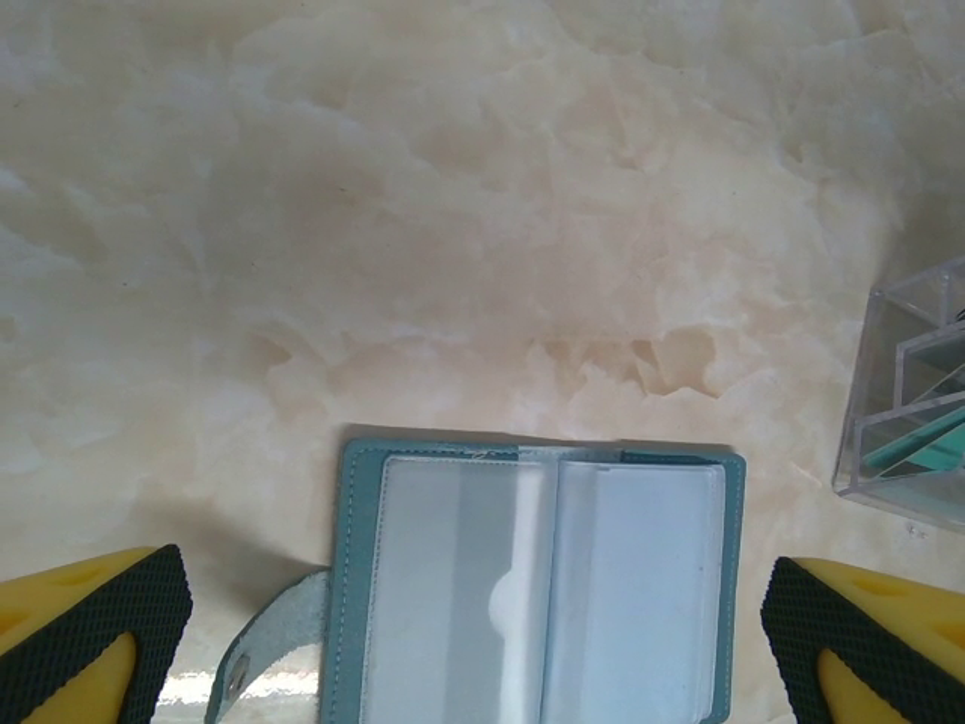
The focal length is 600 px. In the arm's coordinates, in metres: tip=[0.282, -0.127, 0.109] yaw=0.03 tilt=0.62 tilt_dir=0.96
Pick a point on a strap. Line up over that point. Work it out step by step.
Strap: pixel (293, 622)
Spot straight below the gripper: (355, 490)
Gap right in the image: about -0.018 m
Gap up in the image: about -0.037 m
Image right, in the arm's axes = (cos(yaw), sin(yaw)) = (cos(0.03), sin(0.03)) = (1.000, 0.030)
Image up, in the arm's axes = (-sin(yaw), cos(yaw)) = (-0.030, 1.000)
Move = gap right * image right + gap up * image up = -0.018 * (1.000, 0.030) + (-0.037) * (-0.030, 1.000) = (-0.017, -0.038) m
Goal = tip + move = (0.282, -0.127) + (-0.017, -0.038) = (0.265, -0.165) m
Distance to move = sqrt((-0.017)^2 + (-0.038)^2) = 0.042 m
Already lined up (within 0.02 m)? 0.042 >= 0.02, so no
